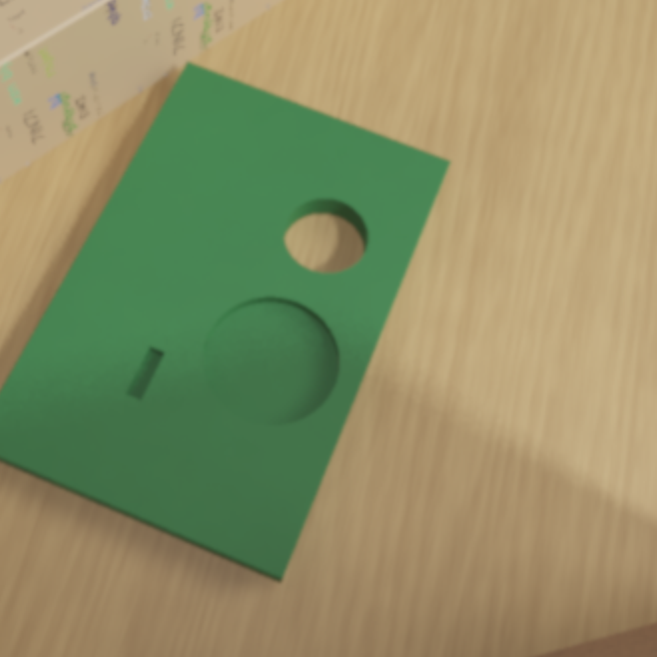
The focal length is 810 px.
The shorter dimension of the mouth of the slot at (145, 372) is 5 mm.
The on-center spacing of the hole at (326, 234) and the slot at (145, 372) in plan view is 73 mm.
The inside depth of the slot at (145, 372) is 4 mm.
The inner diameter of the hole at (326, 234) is 27 mm.
